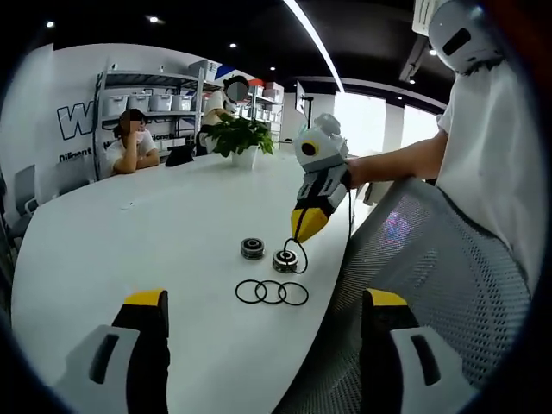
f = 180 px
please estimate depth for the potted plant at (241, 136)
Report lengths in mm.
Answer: around 869 millimetres
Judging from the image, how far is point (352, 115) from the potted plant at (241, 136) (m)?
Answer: around 5.374 metres
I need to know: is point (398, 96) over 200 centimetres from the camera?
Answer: yes
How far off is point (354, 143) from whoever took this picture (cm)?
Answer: around 498.5 centimetres
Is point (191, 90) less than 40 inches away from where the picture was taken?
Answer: no
